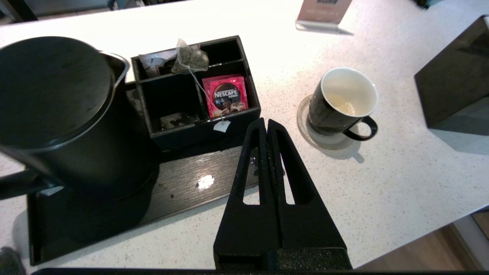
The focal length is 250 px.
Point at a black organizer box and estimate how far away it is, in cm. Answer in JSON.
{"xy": [198, 125], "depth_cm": 34.8}
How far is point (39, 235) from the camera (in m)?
0.334
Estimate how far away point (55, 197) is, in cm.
35.2
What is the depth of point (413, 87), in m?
0.506
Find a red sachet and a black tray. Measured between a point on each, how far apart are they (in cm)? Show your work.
Red sachet: pixel (225, 96), depth ≈ 38.0 cm
Black tray: pixel (183, 191), depth ≈ 37.8 cm
Difference in the image plane ≈ 15.9 cm
Depth difference = 38.0 - 37.8 = 0.2 cm
Straight-line distance = sqrt(difference in the image plane^2 + depth difference^2) = sqrt(15.9^2 + 0.2^2) = 15.9 cm
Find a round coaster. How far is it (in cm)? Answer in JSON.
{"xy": [325, 139], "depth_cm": 44.4}
